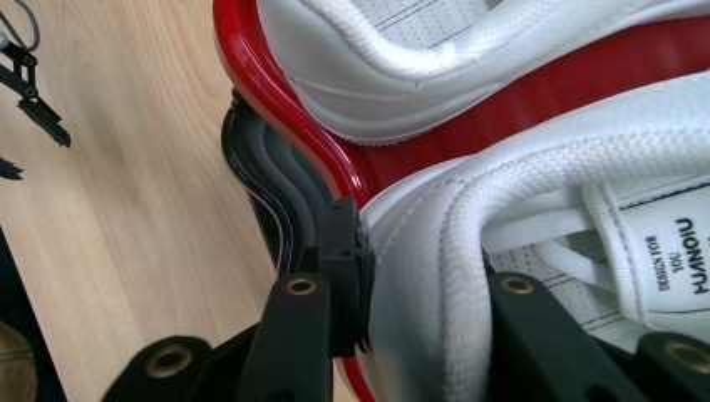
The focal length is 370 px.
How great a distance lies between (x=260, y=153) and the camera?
1.232 ft

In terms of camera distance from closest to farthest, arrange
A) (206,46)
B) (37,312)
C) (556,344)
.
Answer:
(556,344), (37,312), (206,46)

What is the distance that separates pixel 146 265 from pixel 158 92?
8.30 inches

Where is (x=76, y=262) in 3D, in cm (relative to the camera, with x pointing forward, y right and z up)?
(39.9, -30.8, -6.8)

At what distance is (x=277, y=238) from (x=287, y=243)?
3.66 inches

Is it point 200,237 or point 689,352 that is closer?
point 689,352

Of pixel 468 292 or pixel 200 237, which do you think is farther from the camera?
pixel 200 237

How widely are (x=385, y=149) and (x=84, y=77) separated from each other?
0.432 meters

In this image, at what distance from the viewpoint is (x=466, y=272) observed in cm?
7.0

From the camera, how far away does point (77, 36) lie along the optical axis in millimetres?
429

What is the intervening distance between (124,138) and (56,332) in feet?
0.736

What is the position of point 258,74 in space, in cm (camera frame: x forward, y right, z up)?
(17.1, -4.5, 6.0)

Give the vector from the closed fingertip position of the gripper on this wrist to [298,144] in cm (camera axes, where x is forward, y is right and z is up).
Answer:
(7.1, -3.7, 3.5)

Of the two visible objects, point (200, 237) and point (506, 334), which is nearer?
point (506, 334)

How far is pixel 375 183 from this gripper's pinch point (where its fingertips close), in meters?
0.071

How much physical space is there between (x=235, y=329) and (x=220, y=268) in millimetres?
75

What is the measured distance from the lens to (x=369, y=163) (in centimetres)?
18.1

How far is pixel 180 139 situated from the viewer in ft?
1.474

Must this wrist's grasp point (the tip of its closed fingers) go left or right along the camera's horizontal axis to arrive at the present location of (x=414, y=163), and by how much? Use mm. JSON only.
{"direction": "right", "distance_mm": 20}

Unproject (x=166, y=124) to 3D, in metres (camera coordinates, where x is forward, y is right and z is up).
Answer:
(0.446, -0.231, 0.094)

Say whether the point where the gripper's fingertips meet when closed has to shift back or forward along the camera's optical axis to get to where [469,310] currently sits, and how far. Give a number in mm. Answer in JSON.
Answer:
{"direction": "back", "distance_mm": 46}

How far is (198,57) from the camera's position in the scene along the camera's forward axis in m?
0.468

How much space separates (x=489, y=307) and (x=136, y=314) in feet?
1.482

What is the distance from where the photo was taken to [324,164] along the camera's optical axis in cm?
18.0

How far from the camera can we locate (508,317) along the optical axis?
2.45 inches

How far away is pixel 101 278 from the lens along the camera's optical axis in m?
0.405

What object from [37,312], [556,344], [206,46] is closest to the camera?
[556,344]
